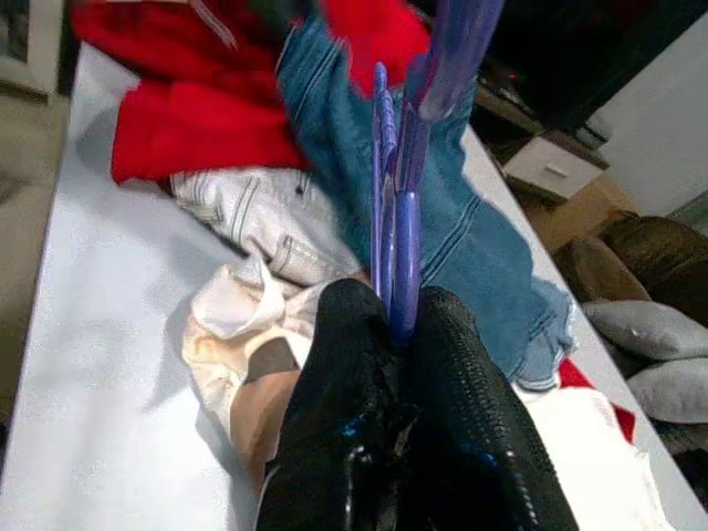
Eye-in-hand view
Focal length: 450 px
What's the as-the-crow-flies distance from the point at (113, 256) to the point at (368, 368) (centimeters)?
28.2 cm
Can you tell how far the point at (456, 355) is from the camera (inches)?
2.6 in
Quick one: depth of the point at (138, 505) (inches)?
8.8 in
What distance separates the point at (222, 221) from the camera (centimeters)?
31.6 cm
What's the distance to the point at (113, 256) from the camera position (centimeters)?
29.5 cm
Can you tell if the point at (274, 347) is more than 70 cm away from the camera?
No
